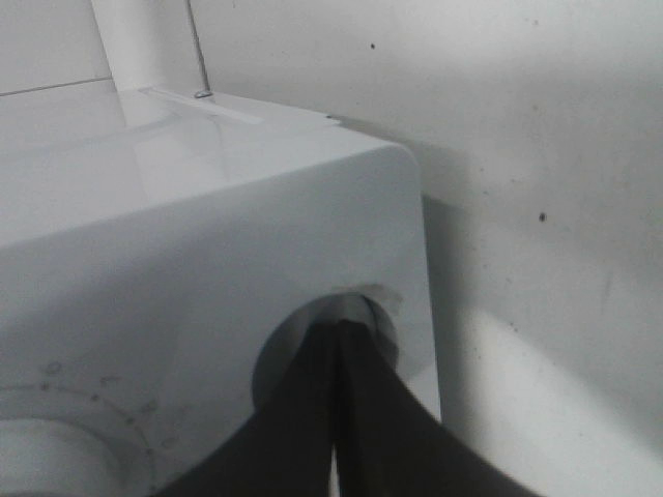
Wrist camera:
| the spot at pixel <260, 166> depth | 105 mm |
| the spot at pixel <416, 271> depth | 117 mm |
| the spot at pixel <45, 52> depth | 763 mm |
